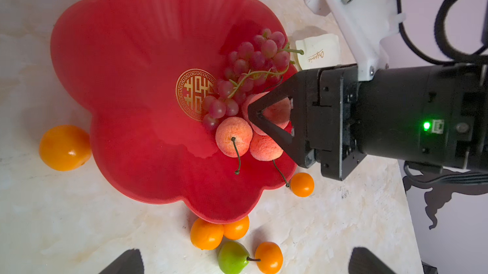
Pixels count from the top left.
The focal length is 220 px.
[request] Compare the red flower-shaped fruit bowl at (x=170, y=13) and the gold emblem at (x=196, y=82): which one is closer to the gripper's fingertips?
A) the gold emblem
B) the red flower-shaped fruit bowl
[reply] A
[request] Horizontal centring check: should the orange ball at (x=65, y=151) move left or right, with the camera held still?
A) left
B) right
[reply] B
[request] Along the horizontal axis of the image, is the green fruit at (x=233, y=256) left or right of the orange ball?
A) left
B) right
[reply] B
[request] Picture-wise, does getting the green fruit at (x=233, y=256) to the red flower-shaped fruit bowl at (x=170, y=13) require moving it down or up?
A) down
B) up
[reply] B
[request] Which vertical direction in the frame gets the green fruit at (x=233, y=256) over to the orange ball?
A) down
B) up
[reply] B
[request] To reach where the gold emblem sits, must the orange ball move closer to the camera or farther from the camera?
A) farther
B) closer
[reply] A
